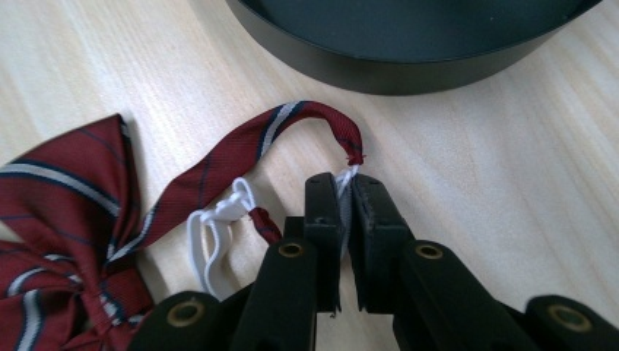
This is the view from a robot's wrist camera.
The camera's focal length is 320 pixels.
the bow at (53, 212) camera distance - 4.3 in
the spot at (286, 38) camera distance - 3.7 in
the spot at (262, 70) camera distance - 4.8 in
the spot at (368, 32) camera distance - 4.5 in
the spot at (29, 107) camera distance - 5.0 in
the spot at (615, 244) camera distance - 4.3 in
